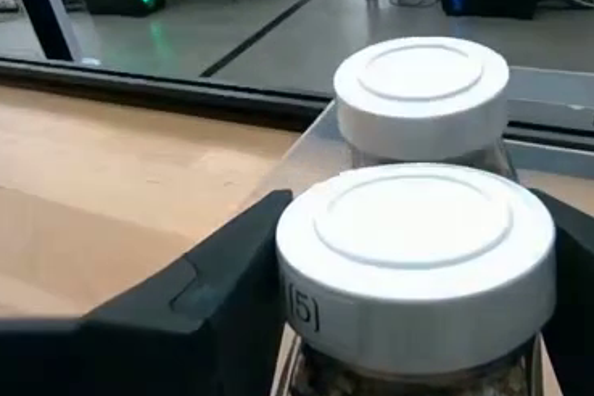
width of the white cap seen at <414, 242> in scene = 0.04 m
the white cap seen at <414, 242> depth (from camera) = 0.08 m
